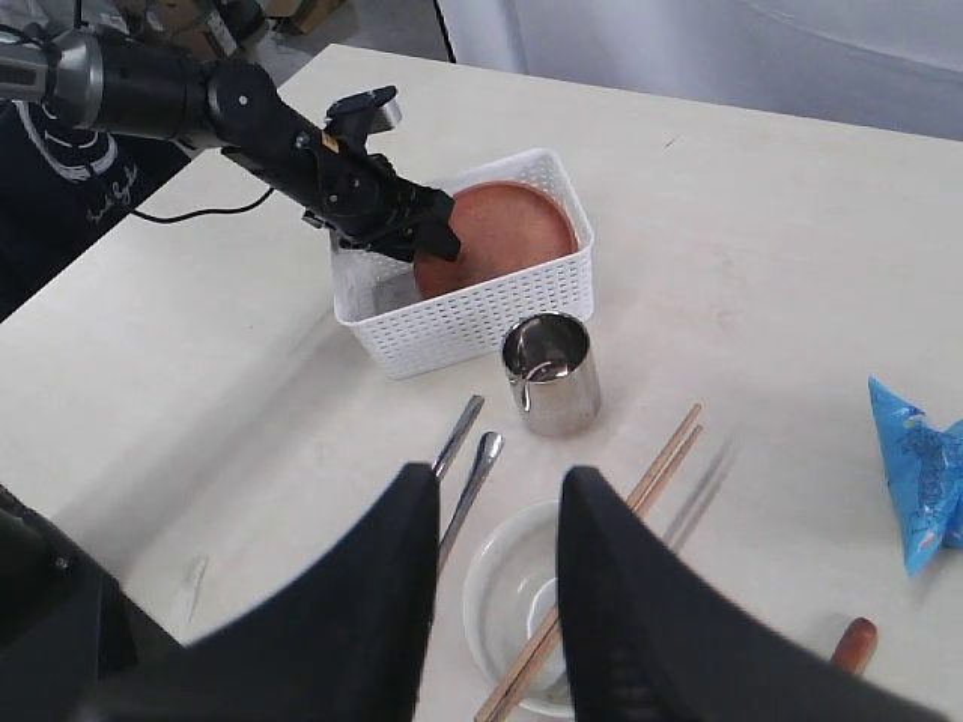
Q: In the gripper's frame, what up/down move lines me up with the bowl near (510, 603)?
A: 259 millimeters down
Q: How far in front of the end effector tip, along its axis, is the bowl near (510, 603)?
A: around 288 millimeters
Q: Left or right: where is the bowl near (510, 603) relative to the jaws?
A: right
